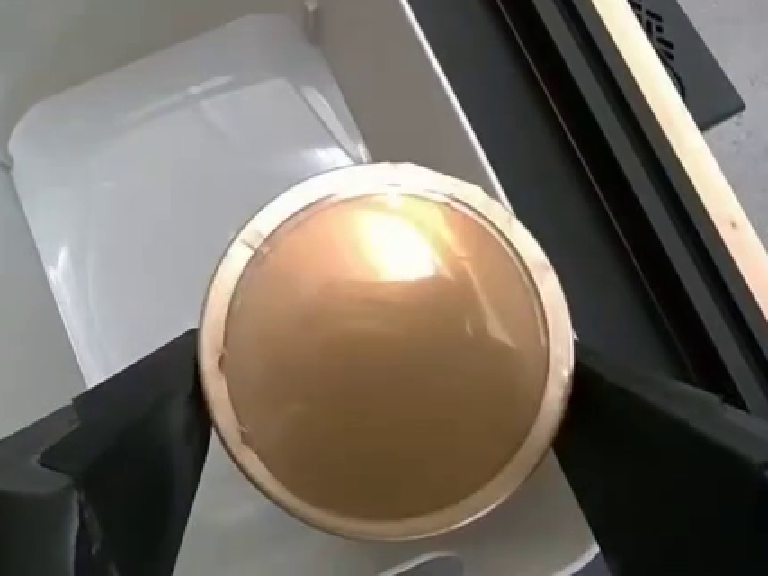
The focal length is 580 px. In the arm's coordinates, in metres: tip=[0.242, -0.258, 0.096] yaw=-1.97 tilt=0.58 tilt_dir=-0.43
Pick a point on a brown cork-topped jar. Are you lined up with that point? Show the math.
Brown cork-topped jar: at (389, 351)
Going straight down, the gripper lands at: (377, 351)
Gap right in the picture ≈ -0.002 m
Gap up in the picture ≈ -0.001 m
Picture right, in the arm's axes = (cos(yaw), sin(yaw)) = (cos(-1.97), sin(-1.97)) = (-0.389, -0.921)
Picture up, in the arm's axes = (-sin(yaw), cos(yaw)) = (0.921, -0.389)
Move = gap right × picture right + gap up × picture up = -0.002 × (-0.389, -0.921) + (-0.001) × (0.921, -0.389) = (0.000, 0.002) m
Goal = tip + move = (0.242, -0.258) + (0.000, 0.002) = (0.242, -0.256) m
Length of the move = √(0.000² + 0.002²) = 0.002 m
Lined up (within 0.02 m)? 0.002 < 0.02, so yes
